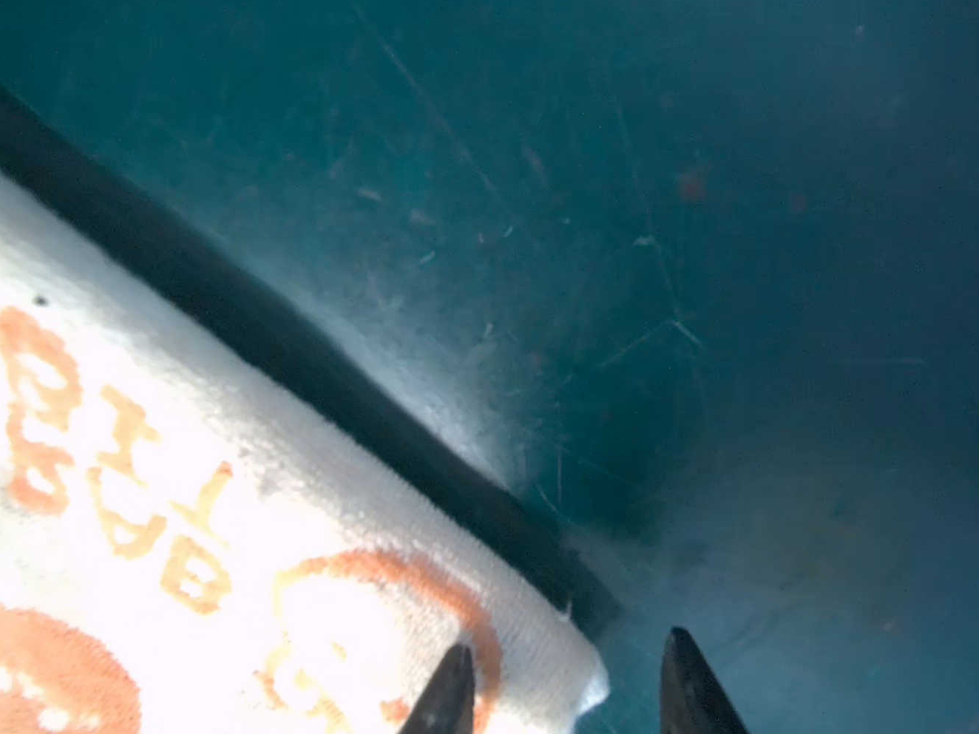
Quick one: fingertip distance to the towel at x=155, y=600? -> about 8.2 centimeters
